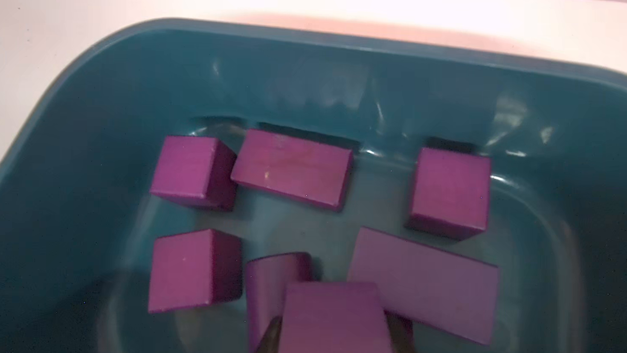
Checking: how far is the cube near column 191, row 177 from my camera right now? About 14.0 cm.
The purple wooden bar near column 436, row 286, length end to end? About 6.1 cm.
